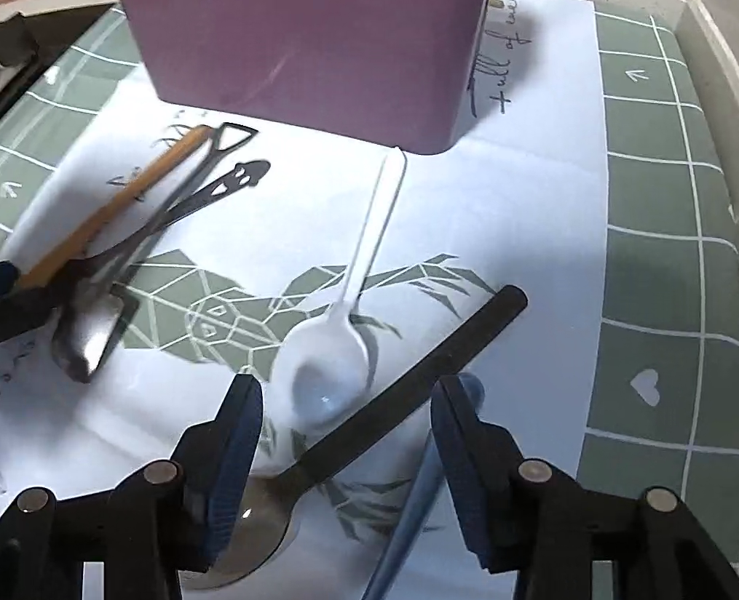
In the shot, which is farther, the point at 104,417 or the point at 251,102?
the point at 251,102

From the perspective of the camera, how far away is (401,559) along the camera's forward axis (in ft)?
0.440

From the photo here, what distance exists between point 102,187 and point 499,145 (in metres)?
0.211

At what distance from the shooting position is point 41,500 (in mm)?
61

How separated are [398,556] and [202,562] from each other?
89 millimetres

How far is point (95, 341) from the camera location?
167 mm

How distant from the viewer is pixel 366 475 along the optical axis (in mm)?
148

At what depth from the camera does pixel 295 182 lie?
203 mm

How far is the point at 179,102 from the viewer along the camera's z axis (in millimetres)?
227

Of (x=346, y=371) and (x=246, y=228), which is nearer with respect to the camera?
(x=346, y=371)

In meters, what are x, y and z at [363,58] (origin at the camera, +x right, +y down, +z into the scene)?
(-0.002, -0.101, 0.168)

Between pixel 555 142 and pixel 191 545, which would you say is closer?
pixel 191 545

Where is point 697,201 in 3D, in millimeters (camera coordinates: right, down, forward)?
(166, -46, 177)

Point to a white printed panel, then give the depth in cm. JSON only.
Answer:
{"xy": [531, 185], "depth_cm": 20.0}

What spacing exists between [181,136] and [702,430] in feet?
0.953

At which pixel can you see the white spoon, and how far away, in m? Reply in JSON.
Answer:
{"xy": [330, 359], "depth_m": 0.167}

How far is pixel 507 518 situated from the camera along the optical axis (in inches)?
2.79

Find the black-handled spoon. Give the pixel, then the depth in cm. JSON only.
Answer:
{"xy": [349, 450], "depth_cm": 15.1}

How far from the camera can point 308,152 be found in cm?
21.0

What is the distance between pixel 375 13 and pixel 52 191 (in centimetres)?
20.0
